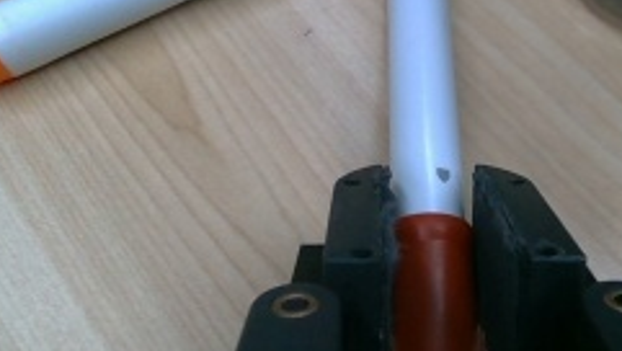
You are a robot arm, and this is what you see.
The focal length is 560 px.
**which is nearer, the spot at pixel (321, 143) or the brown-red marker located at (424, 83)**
The brown-red marker located at (424, 83).

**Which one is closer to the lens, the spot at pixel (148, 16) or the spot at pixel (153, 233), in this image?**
The spot at pixel (153, 233).

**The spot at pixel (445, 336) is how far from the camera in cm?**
7.8 cm.

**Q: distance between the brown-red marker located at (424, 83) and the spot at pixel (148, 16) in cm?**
7.8 cm.

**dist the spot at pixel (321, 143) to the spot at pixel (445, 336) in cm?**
6.4 cm.

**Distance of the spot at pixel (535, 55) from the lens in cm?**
14.2 cm.

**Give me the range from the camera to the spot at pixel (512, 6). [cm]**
14.9 cm.

